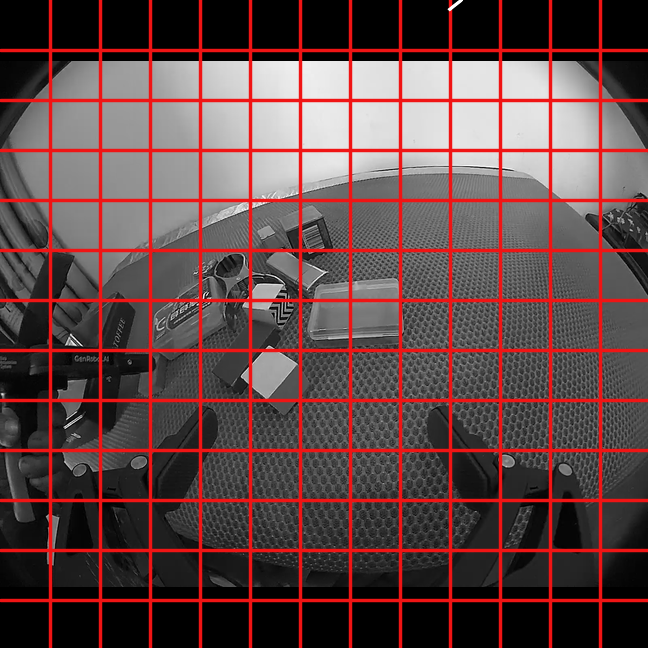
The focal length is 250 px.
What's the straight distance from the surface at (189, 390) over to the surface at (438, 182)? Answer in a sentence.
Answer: As the crow flies, the surface at (189, 390) to the surface at (438, 182) is 0.399 m.
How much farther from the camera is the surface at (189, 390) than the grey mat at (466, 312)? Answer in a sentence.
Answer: The range offset of the surface at (189, 390) beyond the grey mat at (466, 312) is 0.033 m.
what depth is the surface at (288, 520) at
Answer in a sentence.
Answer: Looking through the camera, the surface at (288, 520) is about 0.119 m away.
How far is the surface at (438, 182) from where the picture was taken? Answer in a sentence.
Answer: The camera is separated from the surface at (438, 182) by 0.277 m.
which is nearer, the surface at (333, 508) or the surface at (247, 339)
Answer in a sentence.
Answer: Looking at the surface at (333, 508) and the surface at (247, 339), what sits nearer the lens is the surface at (333, 508).
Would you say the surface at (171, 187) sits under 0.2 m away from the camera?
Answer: no
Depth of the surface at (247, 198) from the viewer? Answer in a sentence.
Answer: The surface at (247, 198) appears at a camera distance of 0.487 m.
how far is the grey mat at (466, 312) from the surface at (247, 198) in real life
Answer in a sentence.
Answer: Going straight from the surface at (247, 198) to the grey mat at (466, 312) covers 0.520 m.
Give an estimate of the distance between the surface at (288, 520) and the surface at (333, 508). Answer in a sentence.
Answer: The segment joining the surface at (288, 520) and the surface at (333, 508) has a length of 0.029 m.
